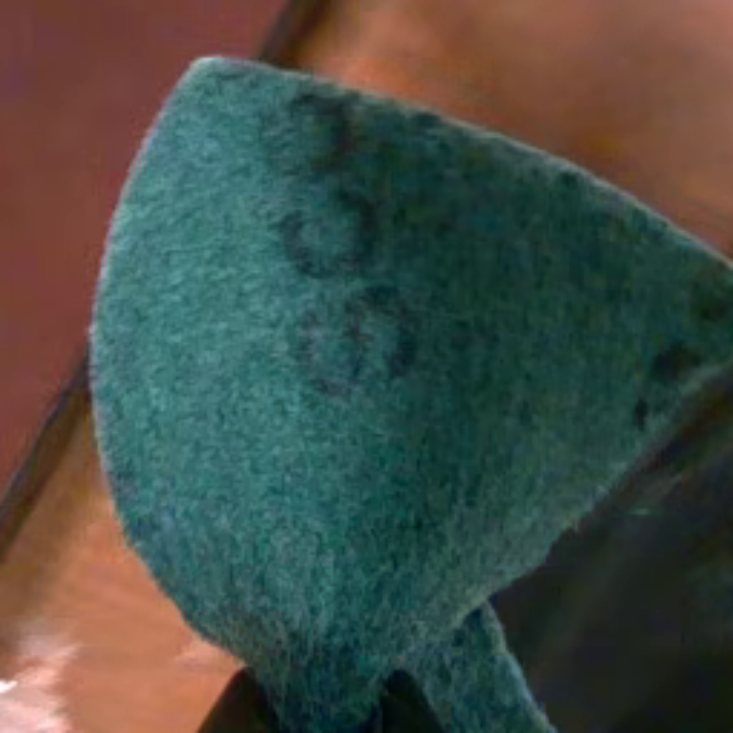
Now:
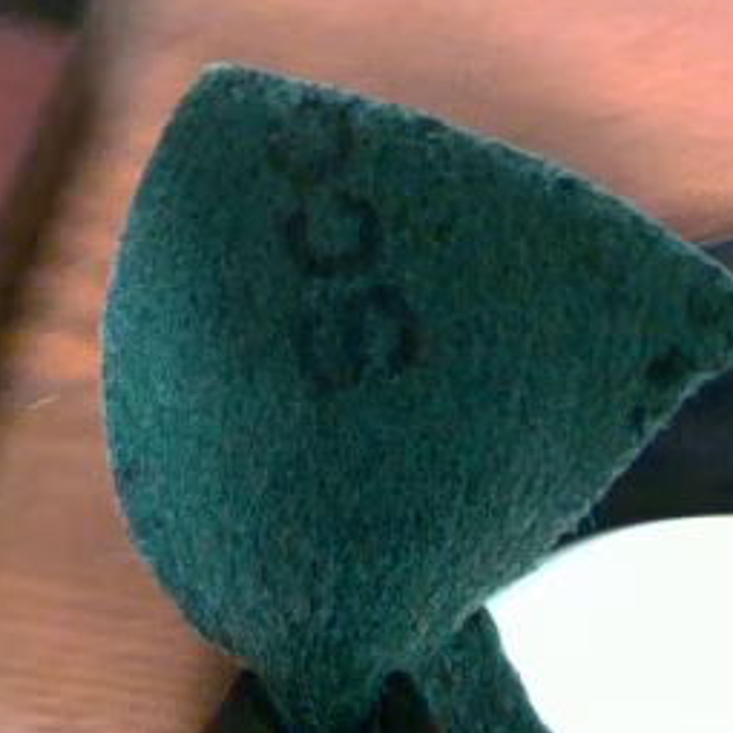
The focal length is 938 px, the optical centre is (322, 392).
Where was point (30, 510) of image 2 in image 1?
hidden
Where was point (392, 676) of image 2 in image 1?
on the gripper
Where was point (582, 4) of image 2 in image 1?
out of view
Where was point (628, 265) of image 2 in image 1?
on the gripper
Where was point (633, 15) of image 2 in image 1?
out of view
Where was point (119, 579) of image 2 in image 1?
hidden
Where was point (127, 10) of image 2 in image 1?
out of view
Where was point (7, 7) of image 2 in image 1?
out of view
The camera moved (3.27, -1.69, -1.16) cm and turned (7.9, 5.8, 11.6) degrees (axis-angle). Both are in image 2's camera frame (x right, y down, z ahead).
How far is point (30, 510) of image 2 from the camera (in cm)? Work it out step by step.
In image 1: hidden, so can't triangulate
Depth ≈ 20.4 cm
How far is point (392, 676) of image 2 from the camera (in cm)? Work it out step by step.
In image 1: it moves with the camera, so can't triangulate
Depth ≈ 8.8 cm
